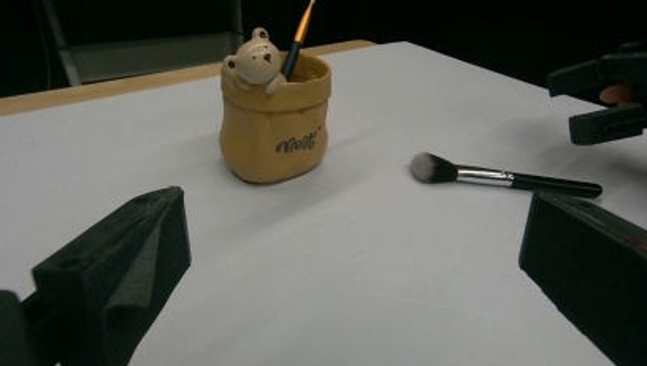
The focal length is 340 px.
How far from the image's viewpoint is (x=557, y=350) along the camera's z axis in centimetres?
17.3

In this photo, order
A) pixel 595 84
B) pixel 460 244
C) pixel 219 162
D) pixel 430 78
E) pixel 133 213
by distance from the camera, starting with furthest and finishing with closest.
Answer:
pixel 430 78, pixel 595 84, pixel 219 162, pixel 460 244, pixel 133 213

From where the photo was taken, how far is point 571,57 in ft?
2.804

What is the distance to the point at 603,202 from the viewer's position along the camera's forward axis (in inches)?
11.10

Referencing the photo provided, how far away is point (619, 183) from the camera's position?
1.008 ft

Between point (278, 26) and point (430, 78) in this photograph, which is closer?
point (430, 78)

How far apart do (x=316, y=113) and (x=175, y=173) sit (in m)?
0.118

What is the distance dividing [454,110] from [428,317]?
0.958ft

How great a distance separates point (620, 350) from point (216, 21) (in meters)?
1.826

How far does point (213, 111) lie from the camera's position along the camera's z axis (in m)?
0.349

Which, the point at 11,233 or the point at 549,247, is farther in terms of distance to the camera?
the point at 11,233

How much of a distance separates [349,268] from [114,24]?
1609 millimetres

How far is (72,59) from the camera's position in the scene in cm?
132.7

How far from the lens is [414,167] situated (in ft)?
0.932

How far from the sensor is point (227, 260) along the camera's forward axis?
199mm

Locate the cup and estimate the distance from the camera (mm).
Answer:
(275,129), 231 mm

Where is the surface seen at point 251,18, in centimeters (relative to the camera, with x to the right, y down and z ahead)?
(-37.9, -86.7, 179.5)

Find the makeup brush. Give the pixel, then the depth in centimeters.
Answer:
[497,178], 28.1 centimeters

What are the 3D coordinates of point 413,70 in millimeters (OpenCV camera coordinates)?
(132, -166, 508)
